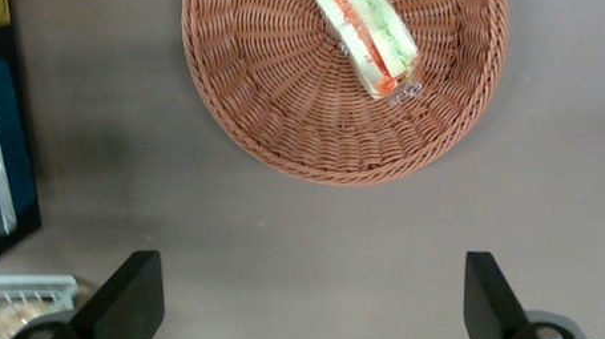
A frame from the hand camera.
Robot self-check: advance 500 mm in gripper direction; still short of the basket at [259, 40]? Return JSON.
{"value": false}
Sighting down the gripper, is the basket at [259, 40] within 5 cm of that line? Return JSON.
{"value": false}
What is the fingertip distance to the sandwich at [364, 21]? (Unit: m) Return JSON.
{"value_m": 0.279}
